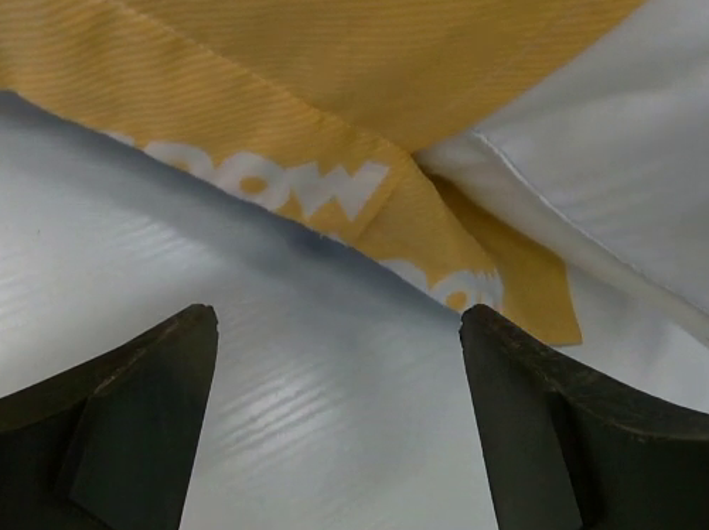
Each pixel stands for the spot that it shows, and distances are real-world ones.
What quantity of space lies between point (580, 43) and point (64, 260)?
168 millimetres

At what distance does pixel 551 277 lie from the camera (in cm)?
28.0

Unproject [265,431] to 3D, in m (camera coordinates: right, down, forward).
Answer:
(-0.034, 0.064, 0.216)

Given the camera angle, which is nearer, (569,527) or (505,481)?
(569,527)

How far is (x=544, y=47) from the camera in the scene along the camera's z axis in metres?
0.136

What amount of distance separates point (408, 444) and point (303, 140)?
146 mm

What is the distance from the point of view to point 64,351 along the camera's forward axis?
181 millimetres

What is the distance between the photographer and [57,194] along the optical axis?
0.184m

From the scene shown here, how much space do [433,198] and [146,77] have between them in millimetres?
99

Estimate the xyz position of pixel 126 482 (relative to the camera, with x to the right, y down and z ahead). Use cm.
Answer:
(-3.9, 3.8, 9.6)

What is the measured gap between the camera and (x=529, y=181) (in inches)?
6.85

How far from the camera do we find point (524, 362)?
101mm

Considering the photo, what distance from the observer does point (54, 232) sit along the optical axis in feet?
0.599

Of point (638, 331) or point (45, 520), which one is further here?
point (638, 331)

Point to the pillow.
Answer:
[657,151]

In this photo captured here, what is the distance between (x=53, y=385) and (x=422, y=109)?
0.117 m

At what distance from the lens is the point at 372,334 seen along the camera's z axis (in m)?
0.242

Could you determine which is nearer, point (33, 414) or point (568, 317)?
point (33, 414)
